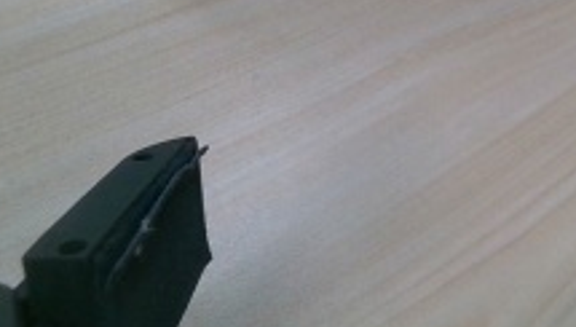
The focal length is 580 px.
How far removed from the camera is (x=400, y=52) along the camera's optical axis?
0.607ft

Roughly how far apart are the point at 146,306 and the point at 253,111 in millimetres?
92

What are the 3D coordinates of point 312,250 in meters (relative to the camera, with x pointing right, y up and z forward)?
(0.007, -0.022, 0.150)

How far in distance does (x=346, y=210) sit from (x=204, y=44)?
0.064 meters

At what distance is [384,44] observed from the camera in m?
0.185

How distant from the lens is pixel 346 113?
0.559ft

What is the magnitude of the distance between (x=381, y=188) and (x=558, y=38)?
0.100 metres

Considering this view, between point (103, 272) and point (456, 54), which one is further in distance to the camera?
point (456, 54)

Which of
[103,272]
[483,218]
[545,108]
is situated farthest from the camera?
[545,108]

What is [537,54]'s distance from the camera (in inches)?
7.76

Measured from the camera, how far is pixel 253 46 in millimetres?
174

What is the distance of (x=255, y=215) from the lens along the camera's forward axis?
15.1cm

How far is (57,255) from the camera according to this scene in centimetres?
6.7

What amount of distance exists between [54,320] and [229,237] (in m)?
0.079

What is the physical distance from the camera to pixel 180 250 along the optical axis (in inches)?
3.57

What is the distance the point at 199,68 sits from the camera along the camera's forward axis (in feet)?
0.550

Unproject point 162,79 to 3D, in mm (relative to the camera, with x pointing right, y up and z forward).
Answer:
(-34, 23, 164)

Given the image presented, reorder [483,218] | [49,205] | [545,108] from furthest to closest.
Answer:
[545,108], [483,218], [49,205]

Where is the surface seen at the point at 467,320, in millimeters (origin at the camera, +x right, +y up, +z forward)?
(47, -41, 149)

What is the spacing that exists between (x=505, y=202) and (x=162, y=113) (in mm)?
101

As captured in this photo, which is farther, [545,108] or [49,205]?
[545,108]

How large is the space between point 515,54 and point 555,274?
0.258 feet

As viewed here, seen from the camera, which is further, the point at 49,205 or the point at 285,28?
the point at 285,28
